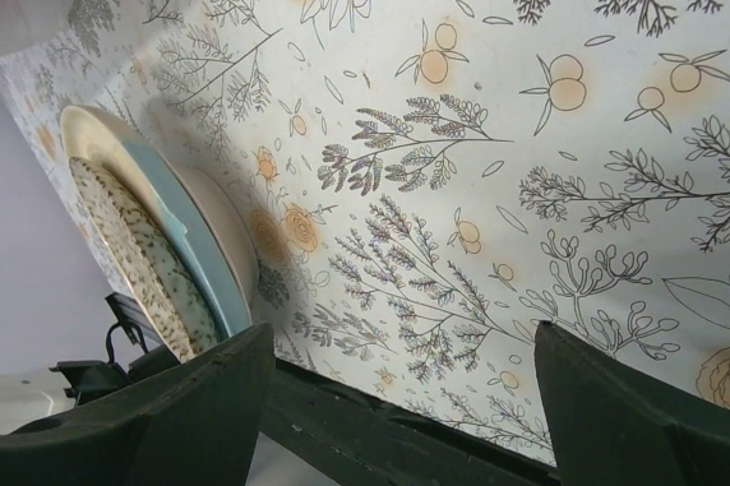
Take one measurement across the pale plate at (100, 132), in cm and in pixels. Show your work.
Physical span ~ 14.5 cm
Edges: (78, 106), (248, 305)
Span in pixels = sqrt((248 - 78)**2 + (305 - 106)**2) = 262 px
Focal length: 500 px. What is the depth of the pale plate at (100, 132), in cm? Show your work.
Depth = focal length * physical span / span in pixels = 500 * 14.5 / 262 = 27.7 cm
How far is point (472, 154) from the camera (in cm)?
17.0
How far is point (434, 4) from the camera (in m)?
0.15
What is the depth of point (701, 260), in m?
0.13
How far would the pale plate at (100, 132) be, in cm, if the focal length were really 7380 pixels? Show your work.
Depth = focal length * physical span / span in pixels = 7380 * 14.5 / 262 = 408.4 cm
